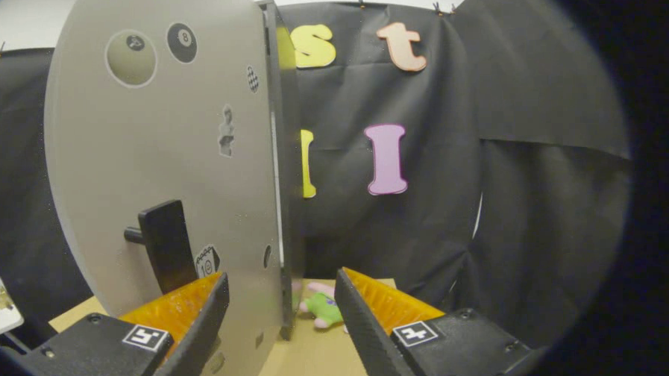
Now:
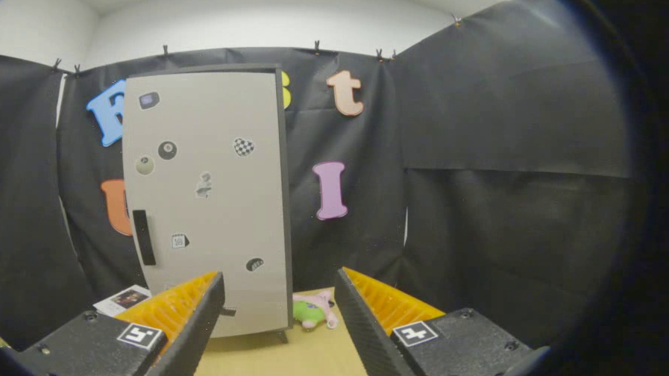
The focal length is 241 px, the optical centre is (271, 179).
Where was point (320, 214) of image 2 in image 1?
[372, 188]
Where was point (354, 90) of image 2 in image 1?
[413, 43]
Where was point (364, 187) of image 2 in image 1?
[430, 160]
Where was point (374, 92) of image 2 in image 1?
[437, 48]
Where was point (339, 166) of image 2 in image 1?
[398, 131]
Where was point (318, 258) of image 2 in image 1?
[364, 242]
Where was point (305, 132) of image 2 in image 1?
[356, 89]
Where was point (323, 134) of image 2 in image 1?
[378, 92]
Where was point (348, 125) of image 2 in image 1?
[408, 83]
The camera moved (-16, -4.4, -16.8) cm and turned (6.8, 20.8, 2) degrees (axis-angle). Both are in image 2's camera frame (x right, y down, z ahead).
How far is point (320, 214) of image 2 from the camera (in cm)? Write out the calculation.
In image 1: (372, 188)
Lens distortion: too large to triangulate
Depth by eye ≈ 113.4 cm
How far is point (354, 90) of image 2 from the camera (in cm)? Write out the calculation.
In image 1: (413, 43)
Lens distortion: too large to triangulate
Depth by eye ≈ 113.1 cm
